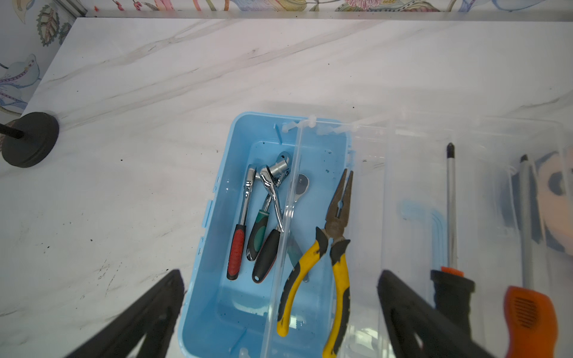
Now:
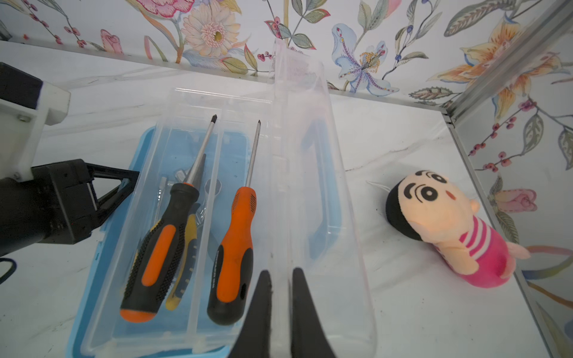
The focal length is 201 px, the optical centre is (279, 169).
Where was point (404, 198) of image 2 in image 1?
[548, 192]
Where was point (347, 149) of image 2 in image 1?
[445, 106]
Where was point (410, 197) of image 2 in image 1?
[562, 192]
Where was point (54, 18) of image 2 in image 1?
out of view
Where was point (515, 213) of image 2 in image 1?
out of view
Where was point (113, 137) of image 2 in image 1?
[174, 109]
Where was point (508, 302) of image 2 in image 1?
out of view
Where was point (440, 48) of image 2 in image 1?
out of view
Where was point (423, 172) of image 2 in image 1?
out of view
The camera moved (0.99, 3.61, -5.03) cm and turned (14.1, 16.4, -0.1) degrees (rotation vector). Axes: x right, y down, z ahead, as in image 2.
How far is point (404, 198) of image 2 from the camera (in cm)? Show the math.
Same point in image 1: (548, 192)
Lens distortion: small
With the camera's turn undone = (548, 192) rotated by (-14.1, -16.4, 0.1) degrees = (438, 232)
Shift in x = 438 - 404 = 34 px
Pixels from centre = 438 - 279 = 159 px
Depth = (focal length · move right - pixels from centre · move ahead) / shift = (201 · 0.99 - 159 · (-5.03)) / 34 = (198.99 - (-799.77)) / 34 = 998.76 / 34 = 29.4 cm
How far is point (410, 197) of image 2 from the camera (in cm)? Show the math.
Same point in image 1: (562, 192)
Lens distortion: small
With the camera's turn undone = (562, 192) rotated by (-14.1, -16.4, 0.1) degrees = (446, 231)
Shift in x = 446 - 410 = 36 px
Pixels from centre = 446 - 279 = 167 px
Depth = (focal length · move right - pixels from centre · move ahead) / shift = (201 · 0.99 - 167 · (-5.03)) / 36 = (198.99 - (-840.01)) / 36 = 1039 / 36 = 28.9 cm
